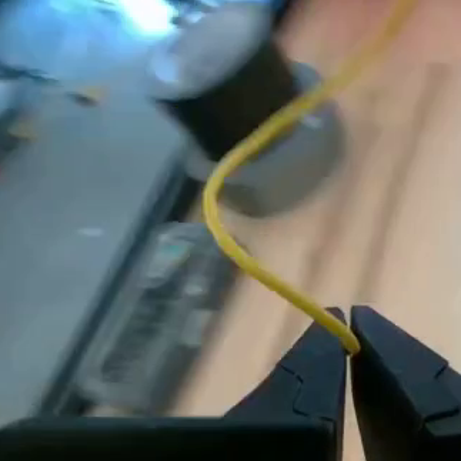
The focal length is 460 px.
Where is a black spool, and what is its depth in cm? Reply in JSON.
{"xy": [221, 79], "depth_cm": 31.2}
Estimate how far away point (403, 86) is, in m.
0.416
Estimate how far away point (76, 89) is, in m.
2.771
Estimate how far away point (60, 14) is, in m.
3.525
